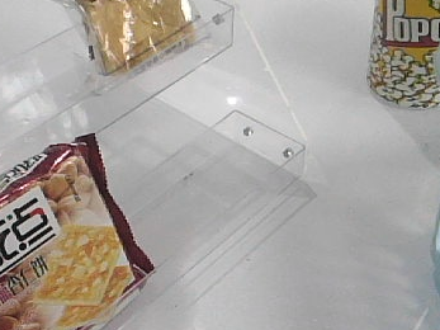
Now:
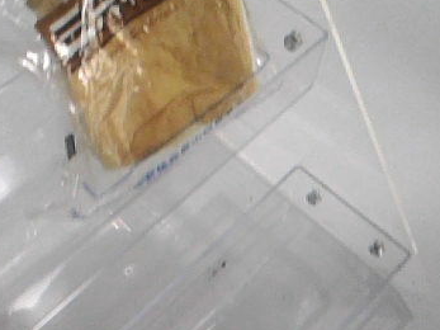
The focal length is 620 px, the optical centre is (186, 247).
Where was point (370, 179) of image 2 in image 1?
[289, 129]
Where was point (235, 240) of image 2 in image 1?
[200, 164]
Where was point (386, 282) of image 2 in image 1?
[297, 178]
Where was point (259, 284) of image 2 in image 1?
[216, 184]
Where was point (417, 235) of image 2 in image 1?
[320, 155]
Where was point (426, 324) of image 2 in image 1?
[324, 198]
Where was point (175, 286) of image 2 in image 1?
[161, 188]
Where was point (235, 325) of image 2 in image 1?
[200, 205]
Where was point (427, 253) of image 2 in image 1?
[326, 163]
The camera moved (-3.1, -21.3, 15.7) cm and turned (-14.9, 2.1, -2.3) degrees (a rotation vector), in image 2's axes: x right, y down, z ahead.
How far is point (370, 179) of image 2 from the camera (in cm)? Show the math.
In image 1: (289, 129)
Lens distortion: small
Without the rotation = (289, 129) rotated by (14.9, -2.1, 2.3) degrees = (282, -45)
Parallax in y = -45 − 179 = -224 px
Pixels from centre = -45 − 247 = -292 px
Depth = (focal length × move down − pixels from centre × move ahead) / parallax = (620 × (-21.3) − (-292) × 15.7) / (-224) = (-13206 − (-4584.4)) / (-224) = -8621.6 / (-224) = 38.5 cm
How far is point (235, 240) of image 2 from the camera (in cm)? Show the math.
In image 1: (200, 164)
Lens distortion: small
Without the rotation = (200, 164) rotated by (14.9, -2.1, 2.3) degrees = (184, -10)
Parallax in y = -10 − 240 = -250 px
Pixels from centre = -10 − 247 = -257 px
Depth = (focal length × move down − pixels from centre × move ahead) / parallax = (620 × (-21.3) − (-257) × 15.7) / (-250) = (-13206 − (-4034.9)) / (-250) = -9171.1 / (-250) = 36.7 cm
